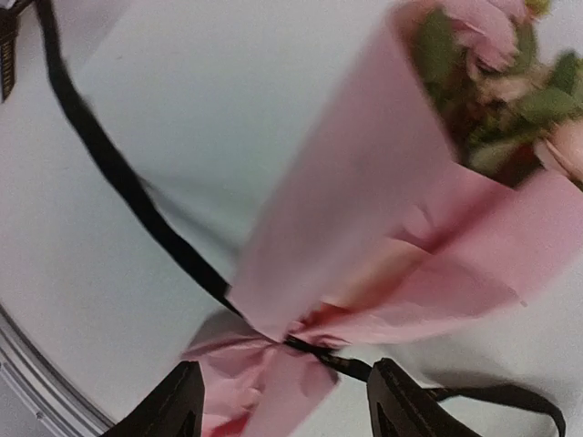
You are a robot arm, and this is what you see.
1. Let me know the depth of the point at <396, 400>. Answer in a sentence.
Along the camera's viewing axis, the point at <396, 400> is 7.4 centimeters out.
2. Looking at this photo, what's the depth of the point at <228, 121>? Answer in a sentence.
As far as I can tell, the point at <228, 121> is 23.2 centimeters from the camera.
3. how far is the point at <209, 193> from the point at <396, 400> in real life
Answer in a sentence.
The Euclidean distance from the point at <396, 400> to the point at <209, 193> measures 19.7 centimeters.
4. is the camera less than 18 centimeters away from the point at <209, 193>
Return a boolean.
false
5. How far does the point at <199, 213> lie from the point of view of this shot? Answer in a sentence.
The point at <199, 213> is at a depth of 23.7 centimeters.
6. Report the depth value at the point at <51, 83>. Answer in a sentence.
From the lens, the point at <51, 83> is about 25.6 centimeters away.
